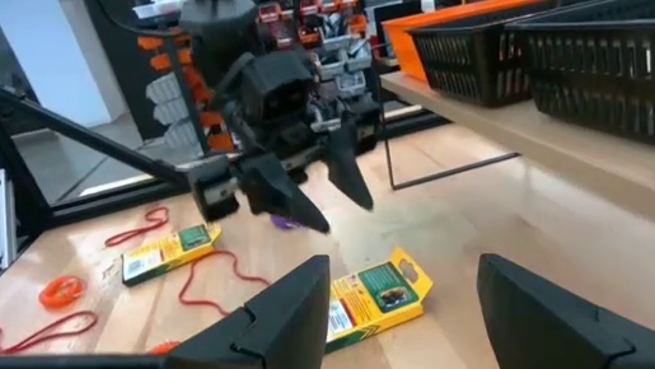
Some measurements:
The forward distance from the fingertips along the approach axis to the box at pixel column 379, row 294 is 8 inches.
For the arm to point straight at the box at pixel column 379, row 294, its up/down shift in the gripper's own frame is 5 inches down.
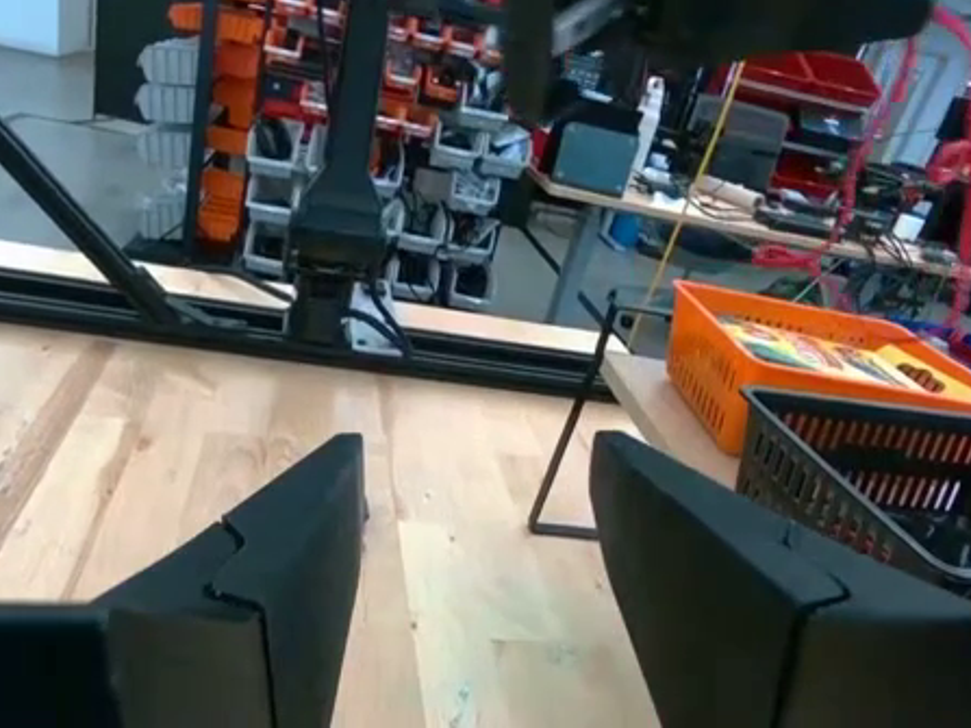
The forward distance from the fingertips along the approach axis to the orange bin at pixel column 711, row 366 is 10 inches.
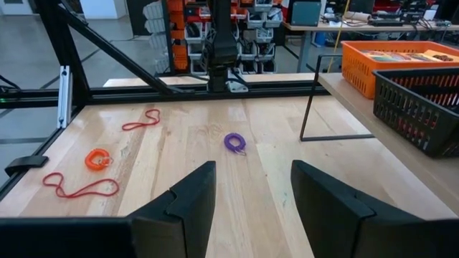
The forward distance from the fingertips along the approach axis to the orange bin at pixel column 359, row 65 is 10 inches.
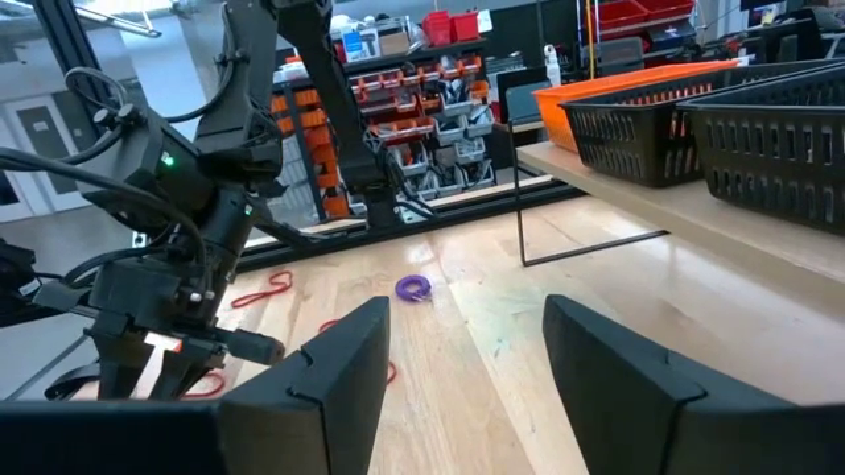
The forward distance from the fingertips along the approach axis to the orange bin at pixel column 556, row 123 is 13 inches.
